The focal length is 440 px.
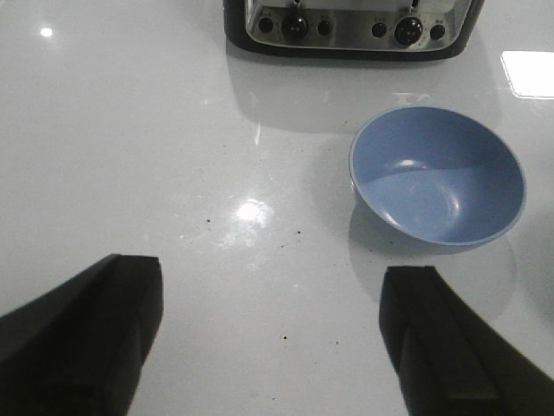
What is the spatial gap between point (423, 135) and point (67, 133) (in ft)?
1.098

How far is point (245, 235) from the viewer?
1.216 feet

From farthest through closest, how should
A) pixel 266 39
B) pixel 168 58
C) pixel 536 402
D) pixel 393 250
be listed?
pixel 168 58 > pixel 266 39 > pixel 393 250 > pixel 536 402

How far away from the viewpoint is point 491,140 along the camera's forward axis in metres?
0.366

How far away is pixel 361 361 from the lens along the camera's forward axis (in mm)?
320

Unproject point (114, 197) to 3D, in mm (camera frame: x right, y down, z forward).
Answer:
(-143, -10, 388)

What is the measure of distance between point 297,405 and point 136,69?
0.370 m

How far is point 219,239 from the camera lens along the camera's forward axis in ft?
1.207

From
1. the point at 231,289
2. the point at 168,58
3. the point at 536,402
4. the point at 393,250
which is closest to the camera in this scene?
the point at 536,402

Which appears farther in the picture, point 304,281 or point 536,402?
point 304,281

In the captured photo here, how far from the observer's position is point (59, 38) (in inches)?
19.55

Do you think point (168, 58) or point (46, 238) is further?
point (168, 58)

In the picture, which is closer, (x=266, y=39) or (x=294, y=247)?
(x=294, y=247)

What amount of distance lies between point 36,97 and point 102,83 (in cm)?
6.6

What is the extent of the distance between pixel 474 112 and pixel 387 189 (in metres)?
0.146

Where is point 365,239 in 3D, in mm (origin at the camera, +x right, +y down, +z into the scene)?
(75, 26, 372)

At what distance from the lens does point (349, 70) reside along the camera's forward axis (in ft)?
1.579

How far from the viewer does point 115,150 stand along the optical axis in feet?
1.358

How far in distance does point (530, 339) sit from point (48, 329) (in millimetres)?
349

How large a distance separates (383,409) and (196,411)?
0.415 ft

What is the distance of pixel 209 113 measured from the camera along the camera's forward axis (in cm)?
44.3

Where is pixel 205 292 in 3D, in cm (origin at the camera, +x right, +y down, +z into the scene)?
(-5.5, 6.6, 34.4)

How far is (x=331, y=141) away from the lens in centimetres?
42.7
